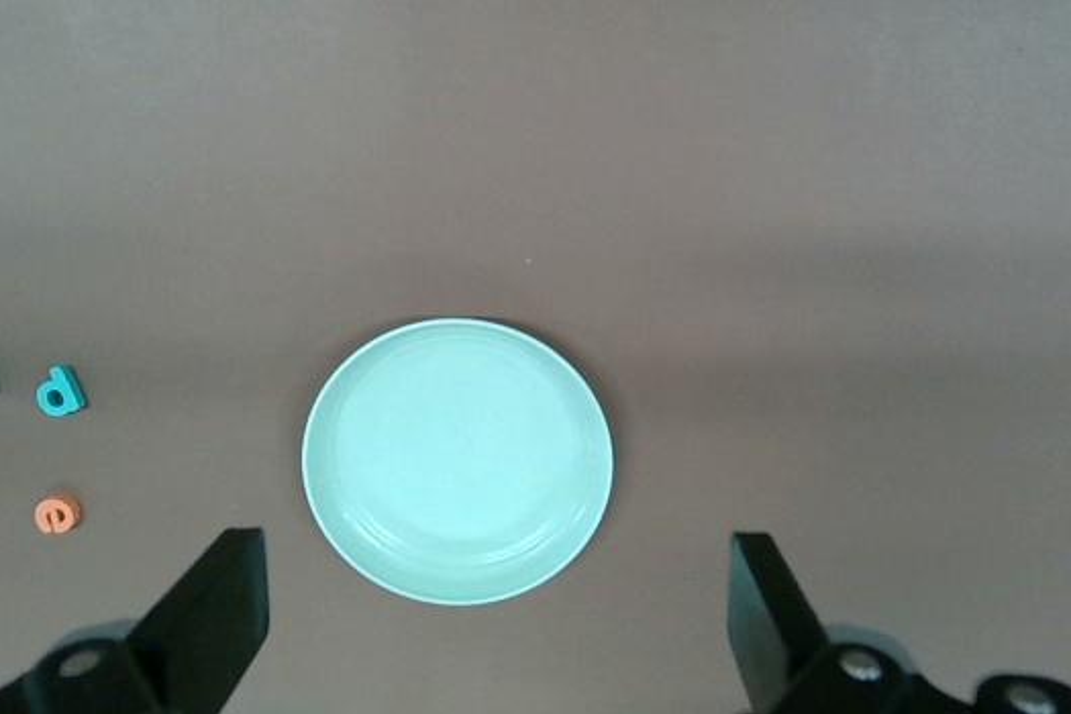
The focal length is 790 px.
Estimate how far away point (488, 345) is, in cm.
50.8
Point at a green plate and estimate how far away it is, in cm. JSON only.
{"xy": [455, 462], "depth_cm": 52.6}
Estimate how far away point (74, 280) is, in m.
0.50
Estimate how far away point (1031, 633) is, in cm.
56.1
